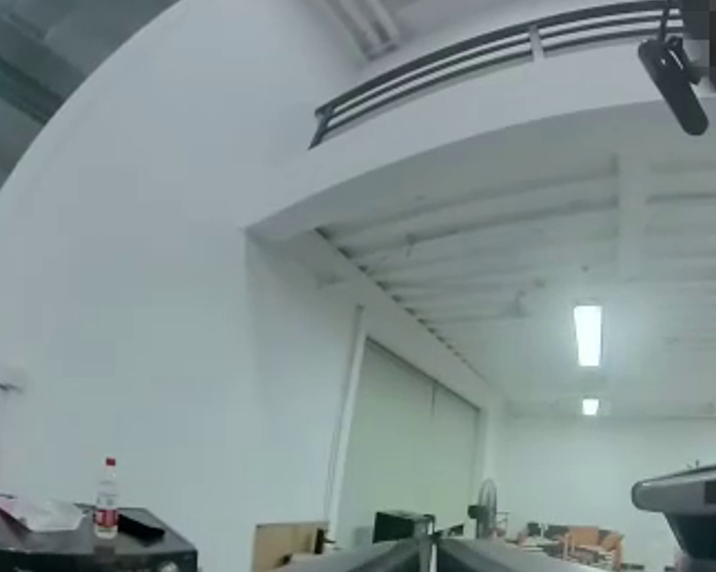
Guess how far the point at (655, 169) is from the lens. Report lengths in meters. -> Approx. 1.241 meters.
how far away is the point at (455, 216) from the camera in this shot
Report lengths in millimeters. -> Approx. 1982 millimeters.
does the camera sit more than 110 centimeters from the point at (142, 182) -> Yes.
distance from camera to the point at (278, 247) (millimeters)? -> Approx. 2212 millimeters.
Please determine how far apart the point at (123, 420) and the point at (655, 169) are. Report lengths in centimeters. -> Approx. 268.0 centimeters.
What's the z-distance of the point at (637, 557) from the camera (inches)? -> Approx. 109.1 inches.
